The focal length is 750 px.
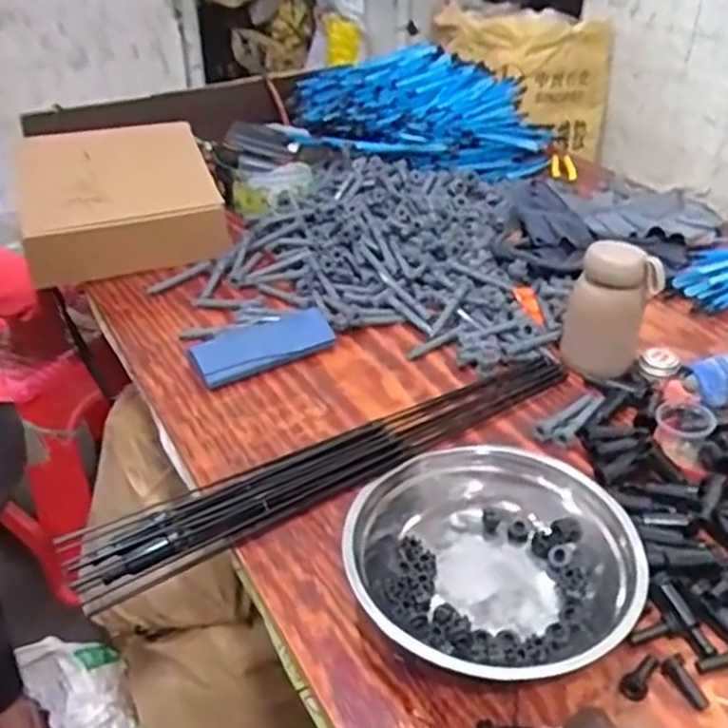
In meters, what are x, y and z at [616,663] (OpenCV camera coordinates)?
(0.186, 0.221, 0.556)

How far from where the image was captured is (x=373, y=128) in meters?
1.296

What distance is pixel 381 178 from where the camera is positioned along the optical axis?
1.132 meters

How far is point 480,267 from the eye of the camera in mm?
986

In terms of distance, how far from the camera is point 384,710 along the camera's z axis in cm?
52.6

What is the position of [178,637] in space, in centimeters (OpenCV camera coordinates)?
(-25.3, 37.3, 102.8)

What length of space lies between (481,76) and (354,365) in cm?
80.3

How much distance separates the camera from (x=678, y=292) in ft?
3.239

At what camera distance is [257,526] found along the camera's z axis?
663 millimetres

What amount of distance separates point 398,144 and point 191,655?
2.726ft

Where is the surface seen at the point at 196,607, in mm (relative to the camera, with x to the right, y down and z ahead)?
(-223, 324, 1001)

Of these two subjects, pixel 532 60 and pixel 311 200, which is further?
pixel 532 60

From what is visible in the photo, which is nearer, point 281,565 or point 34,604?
point 281,565

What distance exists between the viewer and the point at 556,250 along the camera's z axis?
0.991 m

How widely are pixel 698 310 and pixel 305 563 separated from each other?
0.625 m

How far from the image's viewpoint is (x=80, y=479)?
1.398 meters

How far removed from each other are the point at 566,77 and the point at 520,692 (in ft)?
6.904

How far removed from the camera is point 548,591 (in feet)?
1.984

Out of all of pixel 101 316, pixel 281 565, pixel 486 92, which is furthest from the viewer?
pixel 486 92

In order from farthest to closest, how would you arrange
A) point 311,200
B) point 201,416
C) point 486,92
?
point 486,92
point 311,200
point 201,416

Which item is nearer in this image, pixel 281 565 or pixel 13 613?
pixel 281 565

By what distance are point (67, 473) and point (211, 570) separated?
535 mm

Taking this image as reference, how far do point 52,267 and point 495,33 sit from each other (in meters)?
1.666
